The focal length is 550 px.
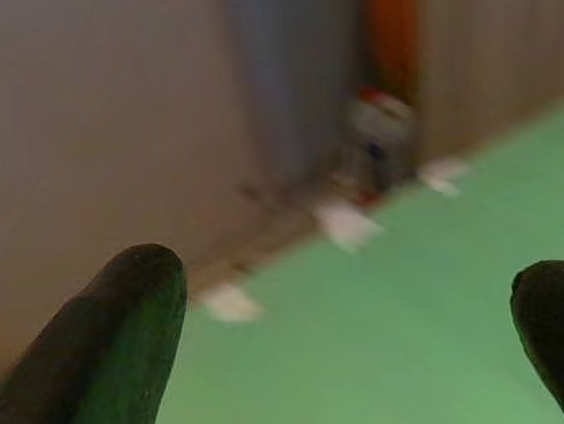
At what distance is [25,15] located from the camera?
83.7 cm

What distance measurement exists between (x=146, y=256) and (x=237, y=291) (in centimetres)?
38.8

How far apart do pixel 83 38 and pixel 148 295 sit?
88.9 cm

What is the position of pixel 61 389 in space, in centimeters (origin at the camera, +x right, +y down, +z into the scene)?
(-2.4, 2.0, 6.1)

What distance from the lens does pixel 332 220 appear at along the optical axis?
535 millimetres

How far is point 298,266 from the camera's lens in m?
0.49

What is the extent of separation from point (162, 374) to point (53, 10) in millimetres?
883

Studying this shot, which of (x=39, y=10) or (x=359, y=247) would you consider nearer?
(x=359, y=247)

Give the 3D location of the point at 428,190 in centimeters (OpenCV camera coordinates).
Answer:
(14.8, -2.1, 54.7)

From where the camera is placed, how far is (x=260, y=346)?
42.2 centimetres

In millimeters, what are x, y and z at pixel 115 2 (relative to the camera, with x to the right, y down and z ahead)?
(-257, -325, 878)

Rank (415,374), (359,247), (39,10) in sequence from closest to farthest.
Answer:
(415,374) < (359,247) < (39,10)

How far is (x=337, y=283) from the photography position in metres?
0.46

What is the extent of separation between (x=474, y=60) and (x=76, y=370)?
92.3 cm

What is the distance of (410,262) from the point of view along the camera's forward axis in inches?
18.45

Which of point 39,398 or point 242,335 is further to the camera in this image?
point 242,335

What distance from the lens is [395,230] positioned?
506 mm

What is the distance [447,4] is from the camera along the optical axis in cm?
87.8

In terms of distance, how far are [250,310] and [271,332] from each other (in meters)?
0.03

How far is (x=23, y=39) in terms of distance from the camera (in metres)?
0.84

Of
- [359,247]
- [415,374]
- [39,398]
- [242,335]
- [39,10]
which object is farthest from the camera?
[39,10]

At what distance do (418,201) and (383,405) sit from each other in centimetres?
23.7
